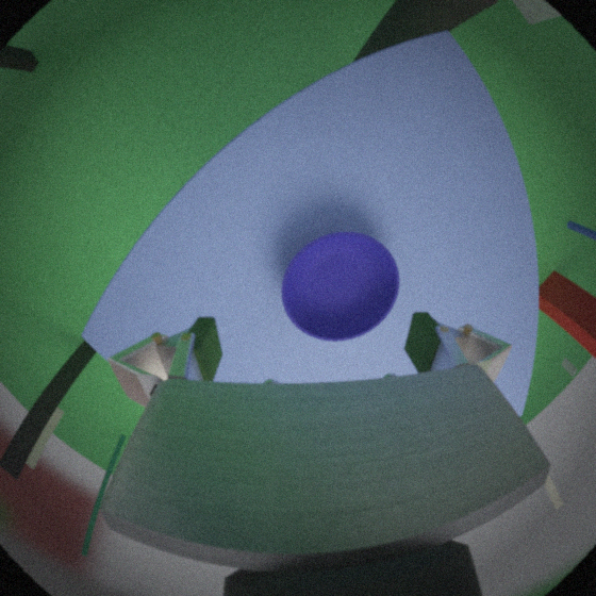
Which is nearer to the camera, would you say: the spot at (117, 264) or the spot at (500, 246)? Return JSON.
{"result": "spot at (500, 246)"}
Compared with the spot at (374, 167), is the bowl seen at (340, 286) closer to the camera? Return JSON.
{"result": false}
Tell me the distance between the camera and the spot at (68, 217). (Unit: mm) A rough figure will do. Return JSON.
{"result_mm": 687}
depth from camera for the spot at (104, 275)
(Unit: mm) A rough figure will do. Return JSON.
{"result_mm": 834}
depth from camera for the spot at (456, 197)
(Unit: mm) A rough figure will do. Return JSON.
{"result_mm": 179}
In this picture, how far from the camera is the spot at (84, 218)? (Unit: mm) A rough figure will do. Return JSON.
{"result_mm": 705}
